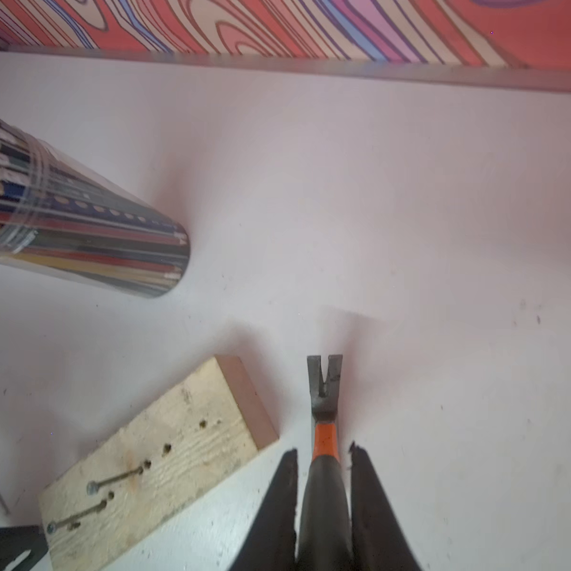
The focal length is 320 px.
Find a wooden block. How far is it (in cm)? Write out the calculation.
Position in the image: (205, 429)
Opposite edges: (49, 547), (254, 390)
Size in pixels = √((254 - 49)² + (547 - 390)²) = 258 px
Physical size ≈ 20.6 cm
Depth = focal length · physical size / size in pixels = 320 · 20.6 / 258 = 25.6 cm
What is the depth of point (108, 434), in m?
0.317
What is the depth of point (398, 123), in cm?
30.8
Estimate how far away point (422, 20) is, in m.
0.299
